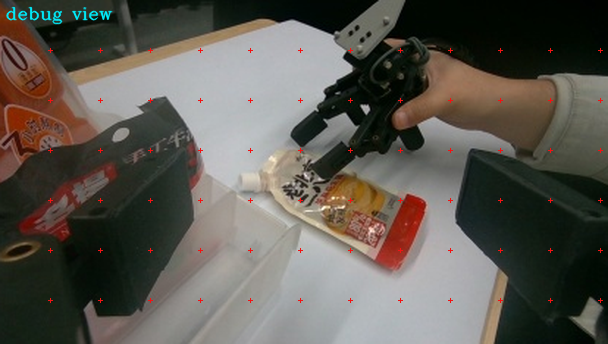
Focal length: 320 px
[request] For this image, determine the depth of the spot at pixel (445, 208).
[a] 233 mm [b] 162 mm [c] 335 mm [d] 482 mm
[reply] c
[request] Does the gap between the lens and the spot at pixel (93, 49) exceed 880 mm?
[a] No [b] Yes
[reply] b
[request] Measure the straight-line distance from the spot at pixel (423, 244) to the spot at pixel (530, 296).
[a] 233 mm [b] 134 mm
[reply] a
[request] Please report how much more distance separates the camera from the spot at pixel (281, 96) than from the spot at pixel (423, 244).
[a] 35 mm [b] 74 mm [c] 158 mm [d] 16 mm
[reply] c
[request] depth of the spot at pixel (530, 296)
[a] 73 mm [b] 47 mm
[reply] a
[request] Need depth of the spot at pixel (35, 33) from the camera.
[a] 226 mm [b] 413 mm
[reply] a
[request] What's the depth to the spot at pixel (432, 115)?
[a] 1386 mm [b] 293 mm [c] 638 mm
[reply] b
